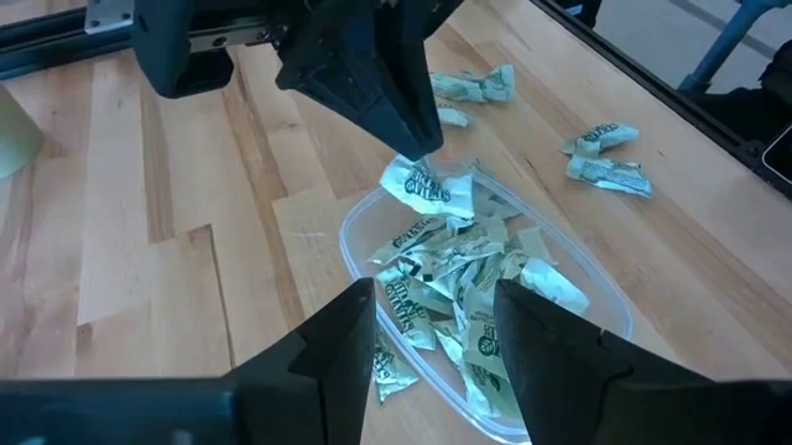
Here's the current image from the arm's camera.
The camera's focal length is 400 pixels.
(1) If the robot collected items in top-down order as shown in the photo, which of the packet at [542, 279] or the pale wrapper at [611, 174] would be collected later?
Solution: The packet.
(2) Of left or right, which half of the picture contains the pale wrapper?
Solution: Right.
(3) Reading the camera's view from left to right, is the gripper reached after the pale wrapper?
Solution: No.
